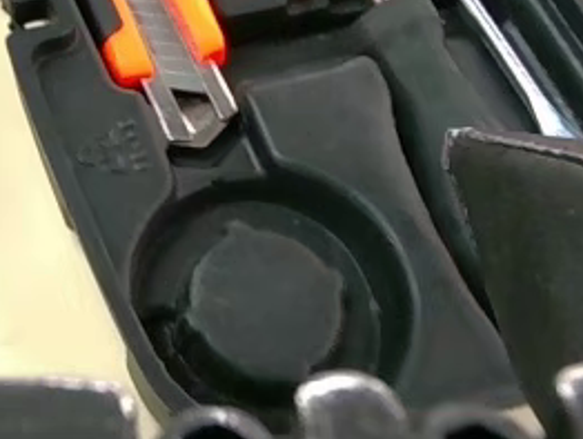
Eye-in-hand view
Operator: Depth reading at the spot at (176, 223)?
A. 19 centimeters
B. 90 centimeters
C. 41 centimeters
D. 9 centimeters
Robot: A. 19 centimeters
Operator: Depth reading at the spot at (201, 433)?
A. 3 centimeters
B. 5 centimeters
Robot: B. 5 centimeters
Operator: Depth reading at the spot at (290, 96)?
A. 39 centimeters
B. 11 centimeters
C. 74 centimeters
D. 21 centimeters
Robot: D. 21 centimeters
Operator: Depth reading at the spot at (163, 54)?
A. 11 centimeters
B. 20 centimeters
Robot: B. 20 centimeters
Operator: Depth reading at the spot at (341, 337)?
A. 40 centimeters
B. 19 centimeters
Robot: B. 19 centimeters
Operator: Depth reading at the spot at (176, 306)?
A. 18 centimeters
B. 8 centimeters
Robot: A. 18 centimeters
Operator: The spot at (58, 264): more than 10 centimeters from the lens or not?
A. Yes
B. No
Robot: A. Yes
